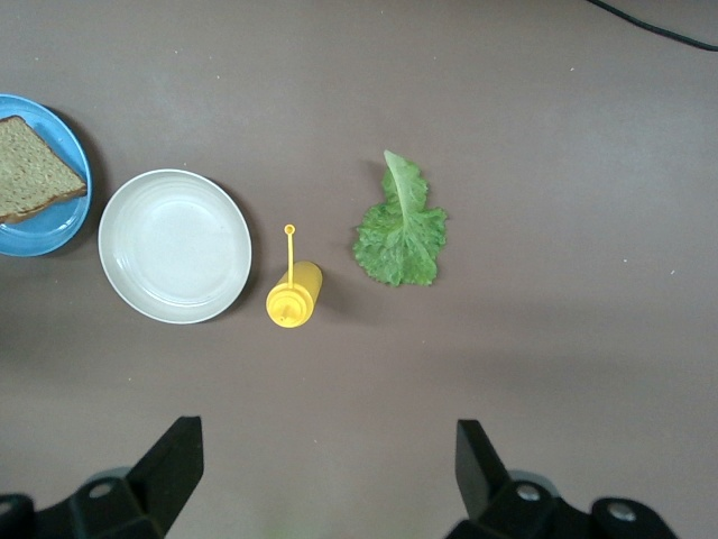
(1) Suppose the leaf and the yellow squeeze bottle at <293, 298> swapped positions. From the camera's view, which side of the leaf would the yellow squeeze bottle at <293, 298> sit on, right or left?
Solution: right
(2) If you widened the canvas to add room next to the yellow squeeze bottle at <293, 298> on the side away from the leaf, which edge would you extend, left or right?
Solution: left
